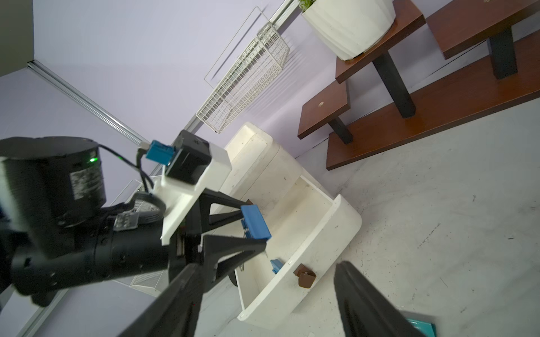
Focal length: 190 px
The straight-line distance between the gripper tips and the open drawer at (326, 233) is 25.0 cm.
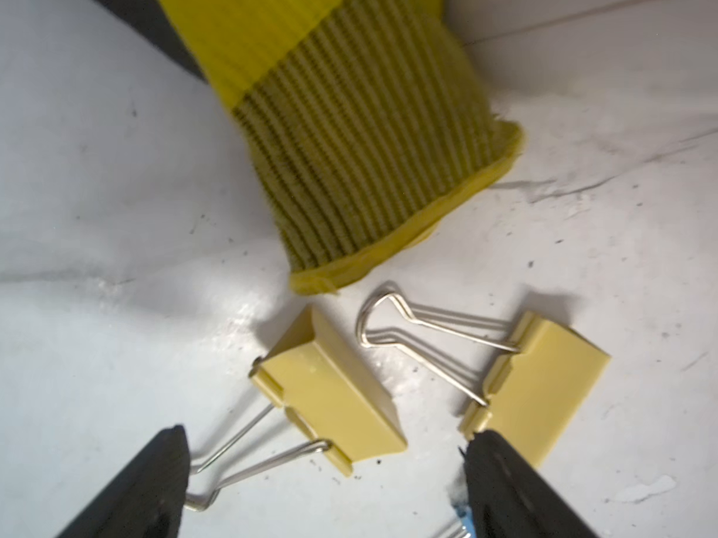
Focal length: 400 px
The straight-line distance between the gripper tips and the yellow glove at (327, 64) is 8.3 cm.
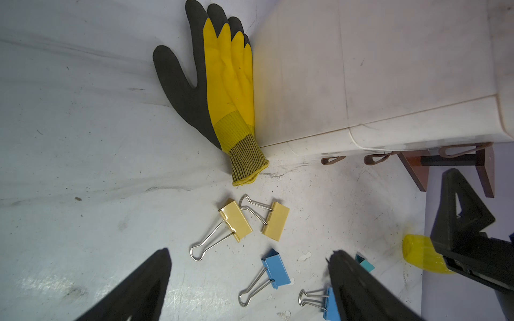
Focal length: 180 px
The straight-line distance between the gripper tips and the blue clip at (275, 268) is 21.6 cm.
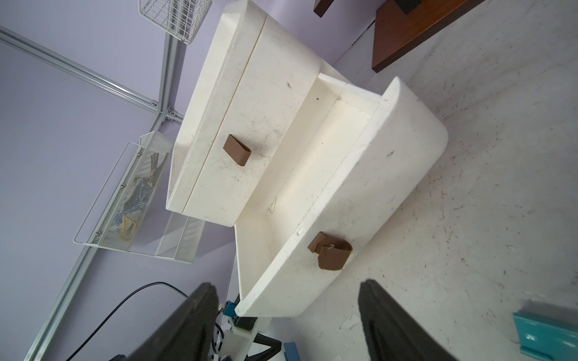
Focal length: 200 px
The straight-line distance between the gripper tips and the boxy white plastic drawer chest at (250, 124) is 19.4 cm.
